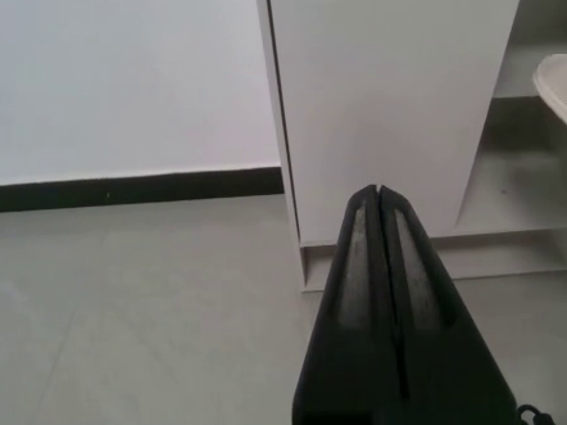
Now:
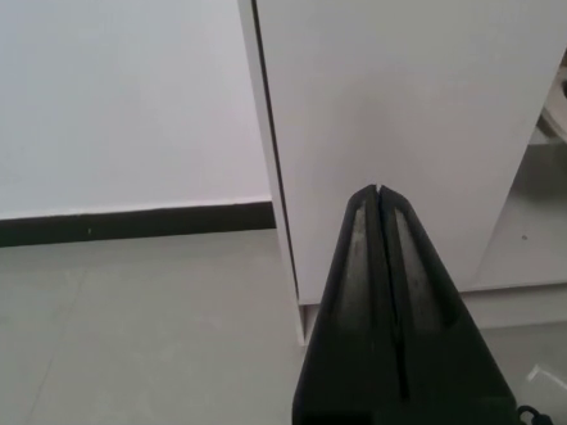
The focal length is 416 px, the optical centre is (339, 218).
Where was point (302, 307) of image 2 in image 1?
[303, 249]
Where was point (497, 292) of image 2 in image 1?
[478, 245]
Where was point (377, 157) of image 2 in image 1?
[366, 100]
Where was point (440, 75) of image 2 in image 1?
[415, 26]
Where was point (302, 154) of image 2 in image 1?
[303, 97]
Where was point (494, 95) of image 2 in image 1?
[460, 45]
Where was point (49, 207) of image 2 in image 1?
[72, 172]
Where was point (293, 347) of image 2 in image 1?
[294, 293]
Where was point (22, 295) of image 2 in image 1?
[49, 252]
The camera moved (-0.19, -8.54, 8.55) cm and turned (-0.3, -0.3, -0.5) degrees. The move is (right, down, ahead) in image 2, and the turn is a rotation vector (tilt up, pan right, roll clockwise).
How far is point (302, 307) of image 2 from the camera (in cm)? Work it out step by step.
Same point in image 1: (303, 249)
Lens distortion: small
Corrected for the turn = (303, 249) rotated by (0.3, 0.3, 0.5) degrees = (305, 246)
Parallax in y = 246 - 307 = -61 px
Pixels from centre = 246 - 218 = 28 px
Depth = (focal length * move down - pixels from centre * move ahead) / parallax = (416 * (-8.54) - 28 * 8.55) / (-61) = (-3552.64 - 239.4) / (-61) = -3792.04 / (-61) = 62.2 cm
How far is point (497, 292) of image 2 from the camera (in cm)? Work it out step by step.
Same point in image 1: (478, 245)
Lens distortion: small
Corrected for the turn = (478, 245) rotated by (0.3, 0.3, 0.5) degrees = (480, 244)
Parallax in y = 244 - 292 = -48 px
Pixels from centre = 244 - 218 = 26 px
Depth = (focal length * move down - pixels from centre * move ahead) / parallax = (416 * (-8.54) - 26 * 8.55) / (-48) = (-3552.64 - 222.3) / (-48) = -3774.94 / (-48) = 78.6 cm
